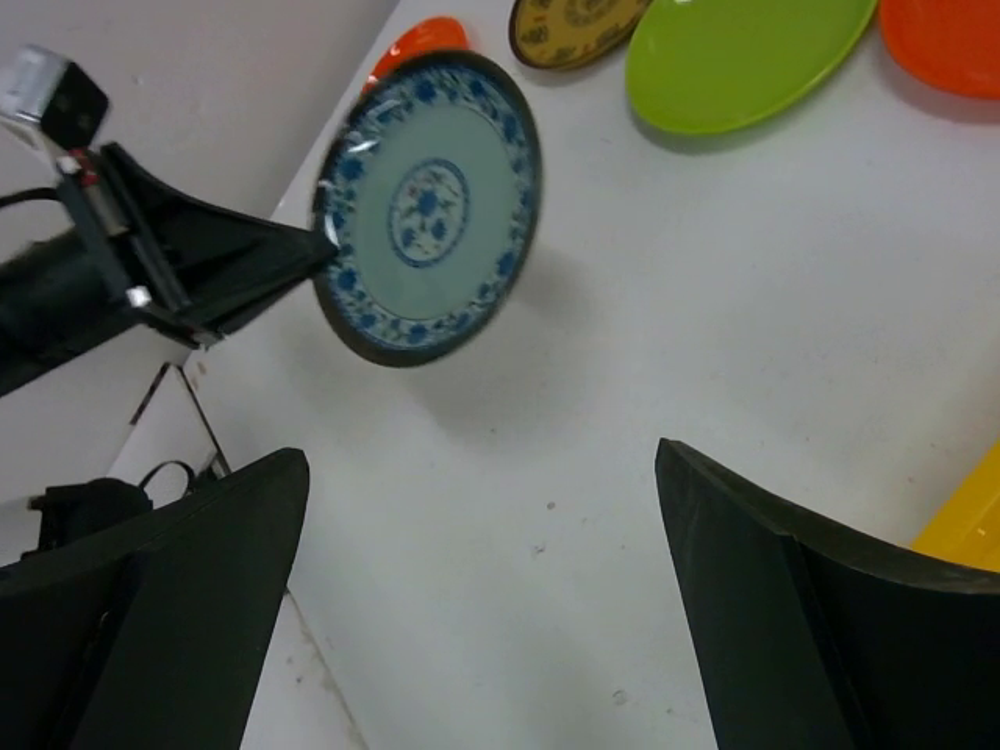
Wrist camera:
Which way, right or left, should the orange plate near (946, 39) be pushed, as seen from the camera, to bring it to the middle of the picture?
left

Is the pixel column number of the orange plate near (946, 39) higher than that of the image's centre column?
yes

